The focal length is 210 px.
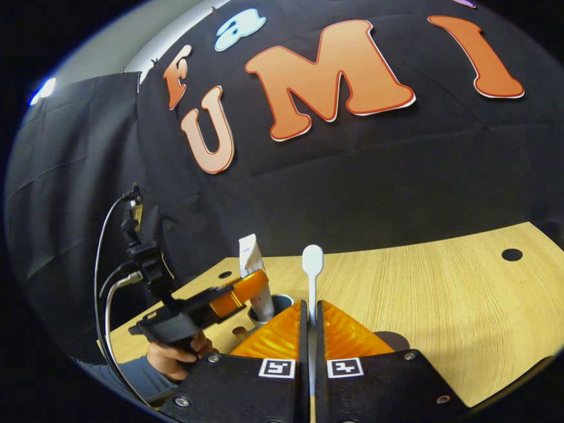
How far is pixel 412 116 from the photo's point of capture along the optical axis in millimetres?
326

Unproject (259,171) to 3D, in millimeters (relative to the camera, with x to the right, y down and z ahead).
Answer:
(-67, -130, 590)

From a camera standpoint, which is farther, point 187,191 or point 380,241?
point 187,191

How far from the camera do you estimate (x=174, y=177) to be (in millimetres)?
779

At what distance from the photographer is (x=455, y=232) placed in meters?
0.394

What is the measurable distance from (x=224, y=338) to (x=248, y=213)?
17.44 inches

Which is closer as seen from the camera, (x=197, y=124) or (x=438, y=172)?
(x=438, y=172)

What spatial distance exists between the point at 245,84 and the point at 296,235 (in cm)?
53.8

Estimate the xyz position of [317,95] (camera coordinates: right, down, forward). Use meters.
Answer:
(0.073, -0.299, 0.404)

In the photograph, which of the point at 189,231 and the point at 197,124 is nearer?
the point at 197,124

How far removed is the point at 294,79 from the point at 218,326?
0.689m

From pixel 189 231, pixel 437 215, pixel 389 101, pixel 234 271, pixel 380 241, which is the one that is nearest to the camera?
pixel 389 101

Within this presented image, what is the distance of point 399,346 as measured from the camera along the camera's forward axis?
215 mm

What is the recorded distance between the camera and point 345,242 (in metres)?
0.568

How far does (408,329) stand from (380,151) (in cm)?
40.5

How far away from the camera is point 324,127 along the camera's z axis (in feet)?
1.441

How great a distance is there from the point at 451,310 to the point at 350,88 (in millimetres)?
533

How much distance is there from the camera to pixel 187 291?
637mm

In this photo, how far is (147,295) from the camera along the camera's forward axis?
0.834m

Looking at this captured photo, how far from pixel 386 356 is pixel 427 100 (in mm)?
472

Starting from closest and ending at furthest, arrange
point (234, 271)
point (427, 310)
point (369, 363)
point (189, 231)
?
point (369, 363) < point (427, 310) < point (234, 271) < point (189, 231)

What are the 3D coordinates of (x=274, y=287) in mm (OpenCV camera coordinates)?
(-26, 236, 537)

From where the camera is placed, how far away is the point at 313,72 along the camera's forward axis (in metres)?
0.377
